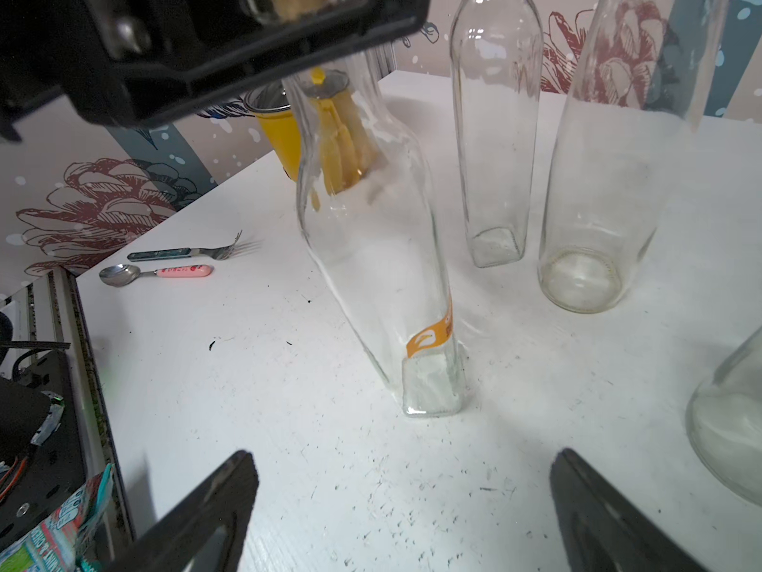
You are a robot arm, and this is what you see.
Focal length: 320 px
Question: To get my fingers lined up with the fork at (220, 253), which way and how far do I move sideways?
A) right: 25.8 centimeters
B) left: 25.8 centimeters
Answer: B

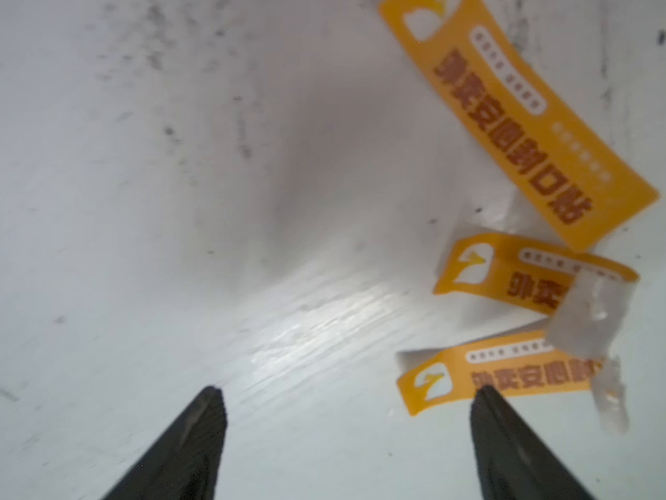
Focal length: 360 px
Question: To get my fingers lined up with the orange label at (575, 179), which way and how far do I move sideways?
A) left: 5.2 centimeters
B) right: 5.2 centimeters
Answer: B

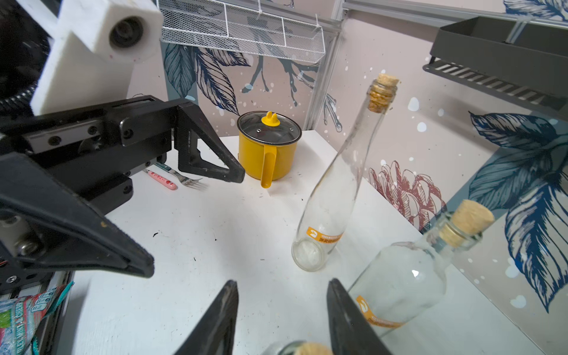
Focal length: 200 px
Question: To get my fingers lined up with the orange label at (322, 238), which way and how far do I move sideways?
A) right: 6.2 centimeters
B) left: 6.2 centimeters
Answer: A

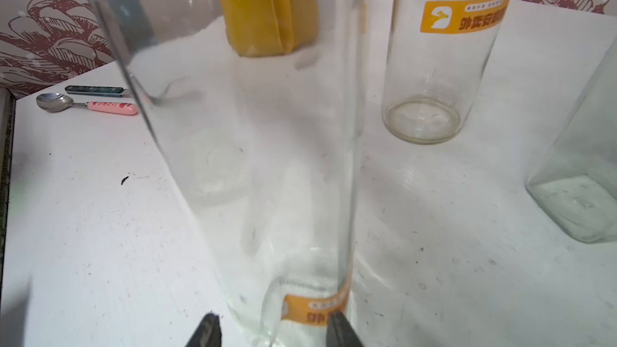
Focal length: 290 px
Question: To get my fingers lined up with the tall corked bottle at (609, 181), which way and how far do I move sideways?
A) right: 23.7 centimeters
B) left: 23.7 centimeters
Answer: A

